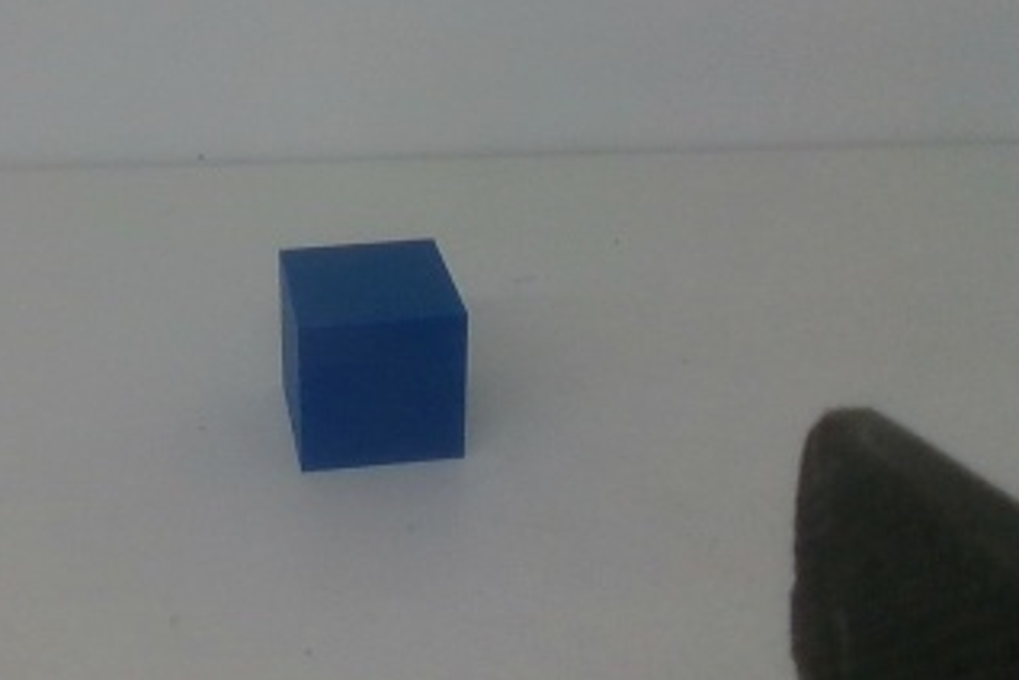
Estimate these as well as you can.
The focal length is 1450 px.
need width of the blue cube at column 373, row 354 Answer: 2.2 inches
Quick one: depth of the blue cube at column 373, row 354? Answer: 17.3 inches
